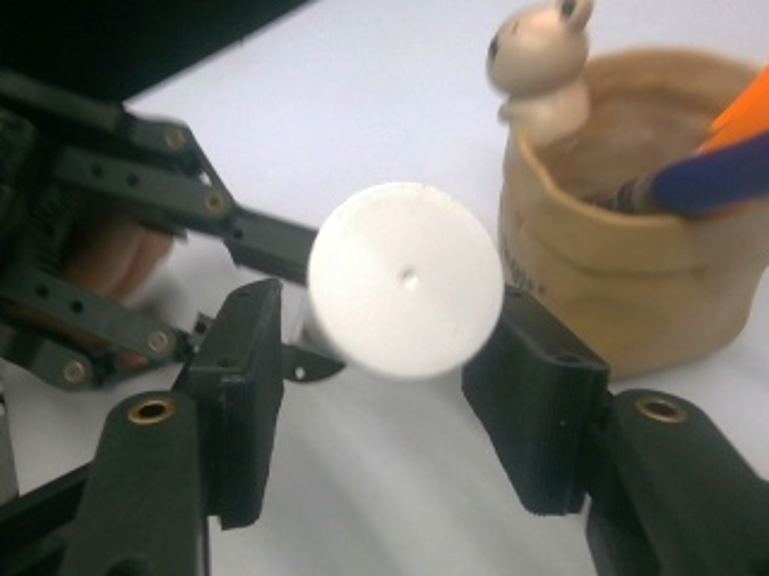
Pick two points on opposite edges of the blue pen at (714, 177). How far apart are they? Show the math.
True size ≈ 1.1 cm
Opposite edges: (709, 151), (721, 207)
Apparent size = √((721 - 709)² + (207 - 151)²) = 57 px
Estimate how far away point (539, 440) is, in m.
0.07
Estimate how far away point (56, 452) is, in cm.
21.7
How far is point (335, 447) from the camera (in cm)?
18.6
